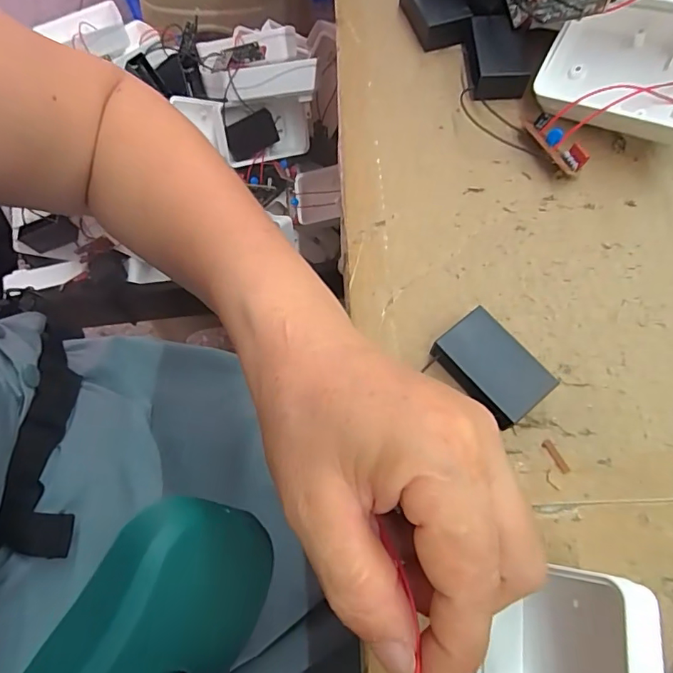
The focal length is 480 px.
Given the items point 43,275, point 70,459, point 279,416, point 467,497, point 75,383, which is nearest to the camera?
point 467,497

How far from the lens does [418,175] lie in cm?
26.4

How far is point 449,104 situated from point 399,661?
0.275 metres

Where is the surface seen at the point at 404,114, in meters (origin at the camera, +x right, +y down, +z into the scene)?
(0.040, -0.131, 0.281)

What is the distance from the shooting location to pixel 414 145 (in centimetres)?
27.1

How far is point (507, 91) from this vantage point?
0.276 meters

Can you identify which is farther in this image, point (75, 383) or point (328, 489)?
point (75, 383)

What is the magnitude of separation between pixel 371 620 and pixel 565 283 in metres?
0.182

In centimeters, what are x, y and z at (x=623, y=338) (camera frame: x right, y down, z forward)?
(13.6, 0.1, 22.6)

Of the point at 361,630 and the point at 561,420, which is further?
the point at 561,420

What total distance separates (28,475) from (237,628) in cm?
17.2

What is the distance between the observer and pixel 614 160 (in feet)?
0.861

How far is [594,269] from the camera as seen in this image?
0.787 feet

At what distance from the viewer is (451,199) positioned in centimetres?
25.7

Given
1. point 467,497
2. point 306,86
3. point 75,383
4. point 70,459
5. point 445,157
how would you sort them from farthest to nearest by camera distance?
1. point 306,86
2. point 75,383
3. point 70,459
4. point 445,157
5. point 467,497

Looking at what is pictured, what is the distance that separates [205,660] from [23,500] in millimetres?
163

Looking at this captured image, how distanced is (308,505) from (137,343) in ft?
1.002

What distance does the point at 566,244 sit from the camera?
0.245m

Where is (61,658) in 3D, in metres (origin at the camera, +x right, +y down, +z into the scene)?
(-0.083, 0.097, 0.143)

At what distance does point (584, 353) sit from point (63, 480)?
0.987ft

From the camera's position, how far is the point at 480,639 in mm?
127

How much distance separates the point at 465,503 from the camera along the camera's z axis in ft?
0.403

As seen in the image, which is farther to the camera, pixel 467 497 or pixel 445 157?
pixel 445 157
